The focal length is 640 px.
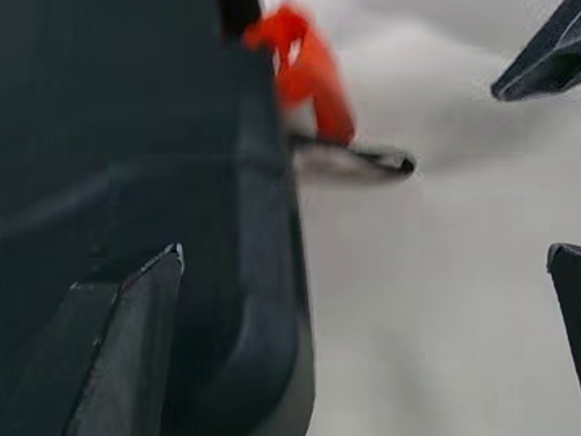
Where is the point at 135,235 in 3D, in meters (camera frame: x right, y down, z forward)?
(-0.029, 0.004, 0.123)

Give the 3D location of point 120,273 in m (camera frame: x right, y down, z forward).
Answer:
(-0.023, 0.008, 0.087)

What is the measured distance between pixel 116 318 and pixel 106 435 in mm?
13

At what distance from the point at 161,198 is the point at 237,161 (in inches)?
0.70

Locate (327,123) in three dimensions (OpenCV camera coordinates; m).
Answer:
(0.011, -0.027, 0.186)

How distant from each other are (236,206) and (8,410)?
69 mm

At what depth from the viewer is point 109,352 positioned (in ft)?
0.233

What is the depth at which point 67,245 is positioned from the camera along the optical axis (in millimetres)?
123

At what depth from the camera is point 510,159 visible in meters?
0.191

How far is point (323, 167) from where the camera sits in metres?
0.196

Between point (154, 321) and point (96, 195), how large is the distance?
4.9 centimetres

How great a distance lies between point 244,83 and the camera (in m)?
0.150

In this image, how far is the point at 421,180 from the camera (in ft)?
0.624

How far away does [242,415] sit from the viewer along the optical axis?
0.342 feet

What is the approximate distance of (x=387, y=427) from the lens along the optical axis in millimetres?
148

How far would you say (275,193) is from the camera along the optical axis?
0.434ft

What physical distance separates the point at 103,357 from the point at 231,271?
1.94 inches
